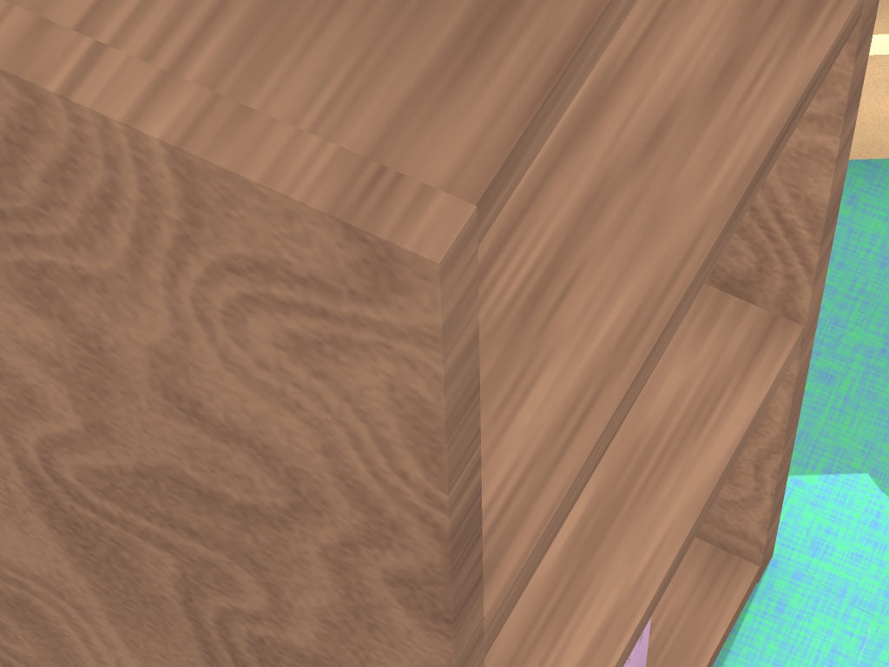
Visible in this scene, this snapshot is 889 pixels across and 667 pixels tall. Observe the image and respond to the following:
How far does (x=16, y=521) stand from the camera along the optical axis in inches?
26.55

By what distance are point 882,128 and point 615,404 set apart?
1.685 ft

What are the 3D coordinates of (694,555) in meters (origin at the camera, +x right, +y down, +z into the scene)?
(0.101, 0.089, 1.028)

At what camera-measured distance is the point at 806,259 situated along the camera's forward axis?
0.841m

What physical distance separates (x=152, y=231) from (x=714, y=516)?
541 mm

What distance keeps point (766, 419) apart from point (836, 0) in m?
0.249

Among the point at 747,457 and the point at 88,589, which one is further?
the point at 747,457

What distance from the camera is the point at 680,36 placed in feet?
2.338

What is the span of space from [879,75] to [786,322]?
10.12 inches

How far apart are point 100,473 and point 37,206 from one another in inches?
4.50

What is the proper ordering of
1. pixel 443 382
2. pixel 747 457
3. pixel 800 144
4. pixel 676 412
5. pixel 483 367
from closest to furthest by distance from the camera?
pixel 443 382, pixel 483 367, pixel 800 144, pixel 676 412, pixel 747 457

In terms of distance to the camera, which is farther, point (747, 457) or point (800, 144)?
point (747, 457)

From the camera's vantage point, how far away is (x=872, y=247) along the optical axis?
1.123 m

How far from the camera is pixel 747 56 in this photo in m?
0.708

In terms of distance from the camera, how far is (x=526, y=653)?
0.810m

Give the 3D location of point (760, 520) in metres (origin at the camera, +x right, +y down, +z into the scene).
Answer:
(0.123, 0.073, 0.995)

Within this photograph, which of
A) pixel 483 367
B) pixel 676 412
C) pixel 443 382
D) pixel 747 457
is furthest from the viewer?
pixel 747 457

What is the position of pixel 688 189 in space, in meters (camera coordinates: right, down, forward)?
(0.065, -0.038, 0.685)

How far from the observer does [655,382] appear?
86.2cm

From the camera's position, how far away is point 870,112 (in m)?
1.119

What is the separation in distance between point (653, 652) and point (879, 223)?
9.46 inches

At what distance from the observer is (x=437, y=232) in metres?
0.461
